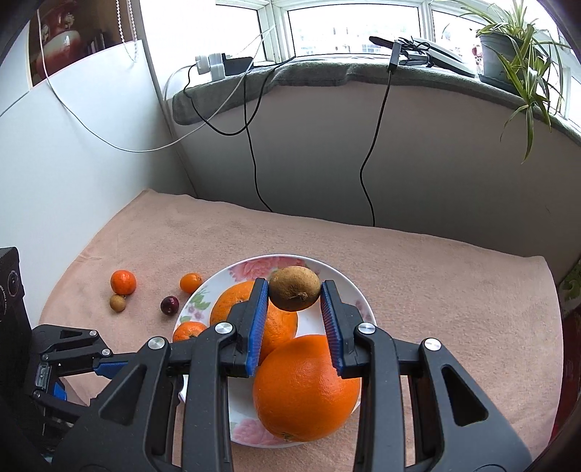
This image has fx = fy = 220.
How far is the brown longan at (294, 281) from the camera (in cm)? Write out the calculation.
Physical size ~ 2.5 cm
Edge pixels: (294, 265), (296, 311)
Apparent size = sqrt((296 - 294)**2 + (311 - 265)**2) = 46 px
Depth = focal length * physical size / apparent size = 220 * 2.5 / 46 = 12.0 cm
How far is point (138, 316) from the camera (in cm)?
22.1
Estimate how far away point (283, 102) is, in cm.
33.4
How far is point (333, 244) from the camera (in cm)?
26.2
